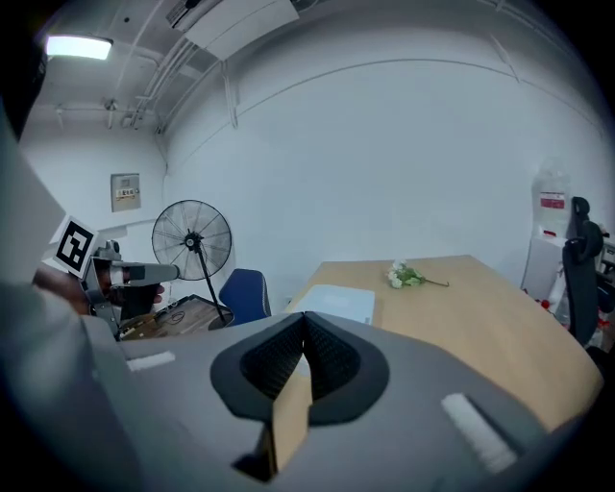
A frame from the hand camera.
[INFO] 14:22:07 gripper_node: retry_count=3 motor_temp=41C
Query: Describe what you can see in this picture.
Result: A wide fisheye view past a dark gripper shows a light wooden table with white flowers lying on it, a black standing fan, a blue chair and pale walls.
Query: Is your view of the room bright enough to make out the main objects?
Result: Yes, it's well lit
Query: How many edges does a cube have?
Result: 12 edges
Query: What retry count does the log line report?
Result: 3
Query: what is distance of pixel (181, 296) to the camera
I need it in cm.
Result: Close to 240.5 cm.
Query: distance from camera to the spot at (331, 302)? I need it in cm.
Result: Looks like 51.2 cm.
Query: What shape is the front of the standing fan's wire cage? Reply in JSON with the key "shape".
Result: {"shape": "round"}
